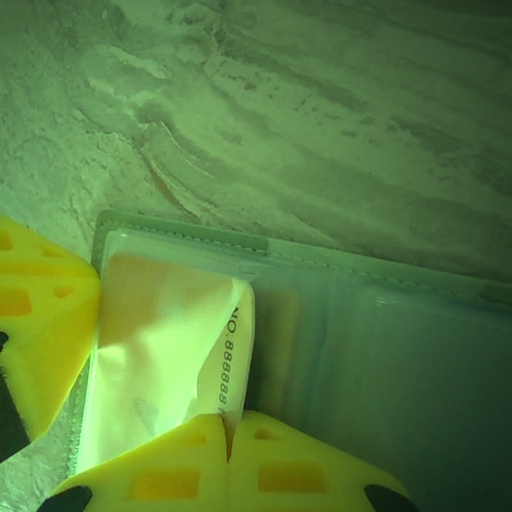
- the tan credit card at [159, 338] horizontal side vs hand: left
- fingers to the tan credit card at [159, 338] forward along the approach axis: 2 centimeters
